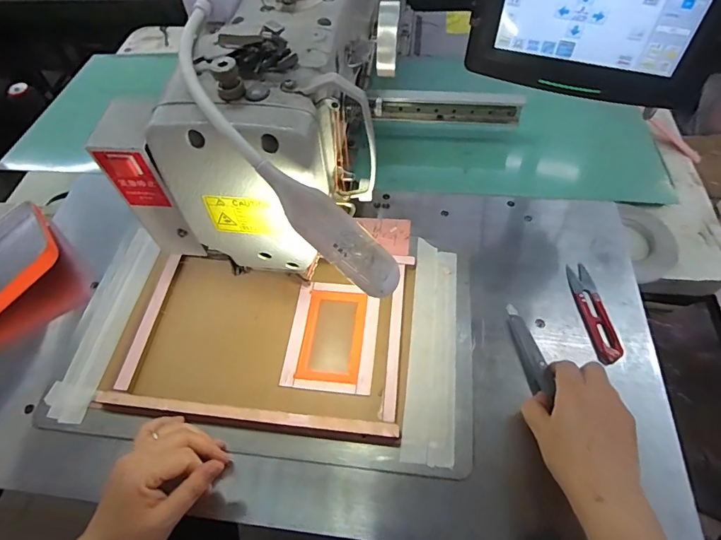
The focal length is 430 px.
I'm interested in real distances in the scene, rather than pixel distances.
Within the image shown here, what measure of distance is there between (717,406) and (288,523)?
2.575 feet

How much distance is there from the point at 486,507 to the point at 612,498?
103 mm

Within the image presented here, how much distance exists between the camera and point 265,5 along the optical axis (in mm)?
347

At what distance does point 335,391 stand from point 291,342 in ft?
0.235

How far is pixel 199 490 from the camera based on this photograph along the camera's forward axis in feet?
1.145

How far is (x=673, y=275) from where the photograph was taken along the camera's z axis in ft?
2.016

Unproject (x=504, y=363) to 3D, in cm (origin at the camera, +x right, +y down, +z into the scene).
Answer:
(14.7, 9.6, 43.8)

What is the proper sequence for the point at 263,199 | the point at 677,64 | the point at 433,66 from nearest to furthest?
the point at 263,199, the point at 677,64, the point at 433,66

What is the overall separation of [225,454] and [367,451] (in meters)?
0.129

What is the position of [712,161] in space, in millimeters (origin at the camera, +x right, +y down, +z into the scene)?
(839, -259, 1020)

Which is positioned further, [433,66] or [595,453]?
[433,66]

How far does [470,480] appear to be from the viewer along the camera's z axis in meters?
0.380

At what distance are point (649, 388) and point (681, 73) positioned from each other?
0.290 m

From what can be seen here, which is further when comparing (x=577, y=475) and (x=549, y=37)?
(x=549, y=37)

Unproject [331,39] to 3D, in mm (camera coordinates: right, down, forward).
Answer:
(-22, -172, 320)

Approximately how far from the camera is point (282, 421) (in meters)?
0.403

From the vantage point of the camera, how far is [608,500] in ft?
1.003

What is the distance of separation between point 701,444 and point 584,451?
2.096 ft

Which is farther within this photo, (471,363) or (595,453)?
(471,363)

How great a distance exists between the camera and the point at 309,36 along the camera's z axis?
311mm

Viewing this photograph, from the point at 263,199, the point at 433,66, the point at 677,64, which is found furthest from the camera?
the point at 433,66

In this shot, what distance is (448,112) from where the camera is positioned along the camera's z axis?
61.2cm

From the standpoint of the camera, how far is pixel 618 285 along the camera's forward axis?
1.590 feet
